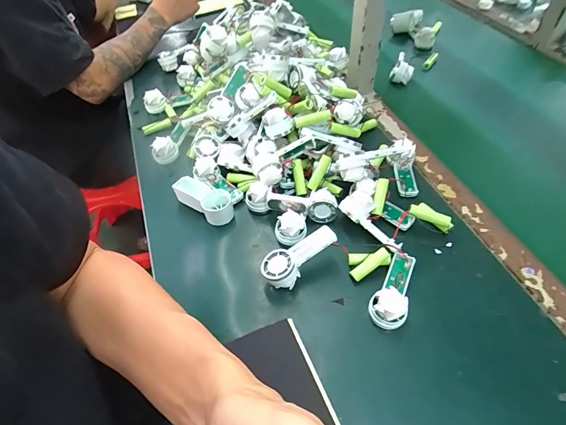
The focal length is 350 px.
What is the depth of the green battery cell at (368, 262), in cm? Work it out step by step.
Endpoints: (350, 276), (390, 253)
True span: about 5.4 cm
Span in the image = sqrt((390 - 350)^2 + (276 - 253)^2) = 46 px
Depth = focal length * true span / span in the image = 350 * 5.4 / 46 = 41.1 cm
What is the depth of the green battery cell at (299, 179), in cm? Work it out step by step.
Endpoints: (295, 158), (302, 195)
True span: about 5.2 cm
Span in the image = sqrt((302 - 295)^2 + (195 - 158)^2) = 38 px
Depth = focal length * true span / span in the image = 350 * 5.2 / 38 = 47.9 cm
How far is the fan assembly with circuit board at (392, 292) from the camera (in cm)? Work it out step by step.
Endpoints: (406, 254), (381, 328)
True span: about 8.7 cm
Span in the image = sqrt((406 - 381)^2 + (328 - 254)^2) = 78 px
Depth = focal length * true span / span in the image = 350 * 8.7 / 78 = 39.0 cm
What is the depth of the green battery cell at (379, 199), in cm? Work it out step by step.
Endpoints: (384, 178), (376, 215)
True span: about 5.0 cm
Span in the image = sqrt((384 - 376)^2 + (215 - 178)^2) = 38 px
Depth = focal length * true span / span in the image = 350 * 5.0 / 38 = 46.1 cm
